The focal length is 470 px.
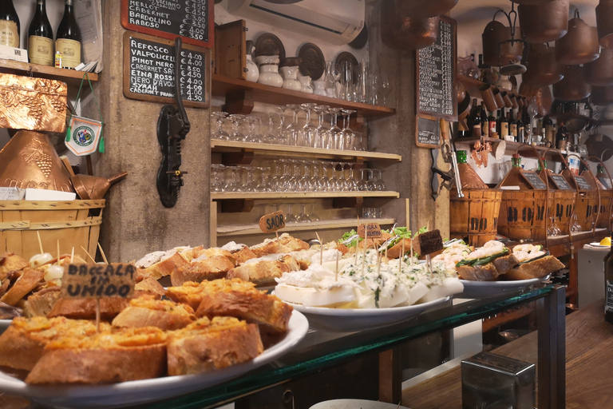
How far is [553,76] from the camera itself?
4.75 metres

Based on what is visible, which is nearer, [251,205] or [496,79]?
[251,205]

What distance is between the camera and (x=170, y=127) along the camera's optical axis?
263 centimetres

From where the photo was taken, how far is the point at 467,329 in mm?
1678

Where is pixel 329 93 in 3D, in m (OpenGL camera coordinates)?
(0.19, 0.93, -3.95)

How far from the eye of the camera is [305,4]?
370 centimetres

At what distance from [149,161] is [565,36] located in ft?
12.4

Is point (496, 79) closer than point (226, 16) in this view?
No

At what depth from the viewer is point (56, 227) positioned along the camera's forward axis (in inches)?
79.6

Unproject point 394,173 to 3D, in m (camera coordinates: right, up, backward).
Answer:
(0.81, 0.28, -4.36)

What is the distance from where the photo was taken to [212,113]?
3111 millimetres

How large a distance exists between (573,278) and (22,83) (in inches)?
203

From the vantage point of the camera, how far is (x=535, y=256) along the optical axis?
132cm

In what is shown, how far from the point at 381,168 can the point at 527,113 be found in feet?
9.92

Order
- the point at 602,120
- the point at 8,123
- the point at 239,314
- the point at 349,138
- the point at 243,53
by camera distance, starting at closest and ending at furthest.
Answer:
the point at 239,314 < the point at 8,123 < the point at 243,53 < the point at 349,138 < the point at 602,120

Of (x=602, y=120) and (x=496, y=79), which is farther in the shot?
(x=602, y=120)

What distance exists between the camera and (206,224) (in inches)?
112

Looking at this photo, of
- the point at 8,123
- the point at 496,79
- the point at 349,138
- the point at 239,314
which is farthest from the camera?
the point at 496,79

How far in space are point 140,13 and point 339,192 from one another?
6.23 ft

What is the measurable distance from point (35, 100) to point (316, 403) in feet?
6.42

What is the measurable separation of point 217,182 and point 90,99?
2.95 ft

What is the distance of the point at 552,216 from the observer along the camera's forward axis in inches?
190

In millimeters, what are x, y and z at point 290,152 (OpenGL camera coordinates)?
(-122, 384, -3527)
